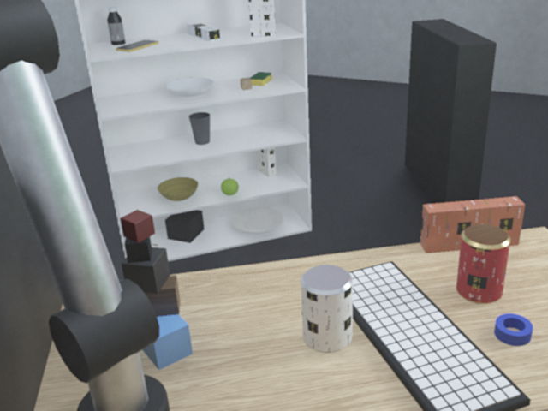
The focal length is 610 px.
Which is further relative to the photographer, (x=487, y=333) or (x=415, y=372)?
(x=487, y=333)

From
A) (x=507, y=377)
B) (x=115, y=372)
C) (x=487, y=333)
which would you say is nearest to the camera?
(x=115, y=372)

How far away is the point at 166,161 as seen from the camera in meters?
2.286

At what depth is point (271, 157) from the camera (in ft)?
8.437

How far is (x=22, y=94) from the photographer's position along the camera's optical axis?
0.626 metres

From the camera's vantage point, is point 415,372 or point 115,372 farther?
point 415,372

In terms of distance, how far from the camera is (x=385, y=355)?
2.808ft

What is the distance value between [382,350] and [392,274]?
0.190 m

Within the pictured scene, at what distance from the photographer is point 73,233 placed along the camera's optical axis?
2.172 ft

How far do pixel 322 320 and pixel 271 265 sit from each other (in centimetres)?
26.4

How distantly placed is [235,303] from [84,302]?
0.364 metres

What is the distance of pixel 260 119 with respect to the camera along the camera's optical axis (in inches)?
102.42

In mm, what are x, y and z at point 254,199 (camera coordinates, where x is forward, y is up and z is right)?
(2760, 25, -87)

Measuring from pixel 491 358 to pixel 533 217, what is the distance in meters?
1.941

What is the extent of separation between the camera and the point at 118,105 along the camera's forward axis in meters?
2.247

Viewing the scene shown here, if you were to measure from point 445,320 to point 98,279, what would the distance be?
51.7 cm

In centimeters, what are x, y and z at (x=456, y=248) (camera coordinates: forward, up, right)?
(110.8, -7.9, 33.6)

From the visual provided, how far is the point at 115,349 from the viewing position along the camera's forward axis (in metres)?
0.685

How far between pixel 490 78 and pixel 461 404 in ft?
6.381

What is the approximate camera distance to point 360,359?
870mm

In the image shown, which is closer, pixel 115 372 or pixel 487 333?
pixel 115 372

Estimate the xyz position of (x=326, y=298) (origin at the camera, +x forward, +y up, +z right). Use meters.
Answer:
(0.837, -0.128, 0.073)

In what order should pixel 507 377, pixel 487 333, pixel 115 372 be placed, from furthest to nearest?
pixel 487 333 > pixel 507 377 > pixel 115 372
